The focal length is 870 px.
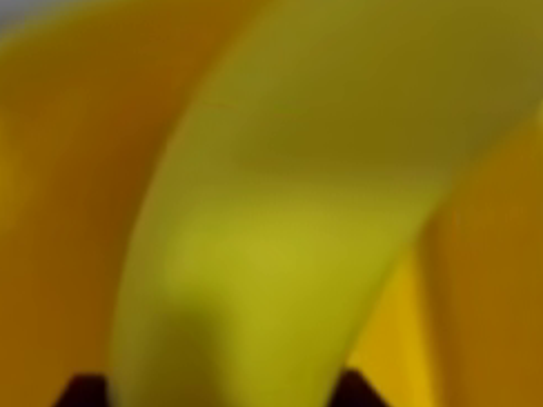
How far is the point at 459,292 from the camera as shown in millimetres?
275

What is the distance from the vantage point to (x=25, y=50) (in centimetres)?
25.2

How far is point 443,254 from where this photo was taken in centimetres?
28.8

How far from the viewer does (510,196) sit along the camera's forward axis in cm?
22.8

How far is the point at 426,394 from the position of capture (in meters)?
0.298

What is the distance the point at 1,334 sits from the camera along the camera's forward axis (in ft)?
0.907
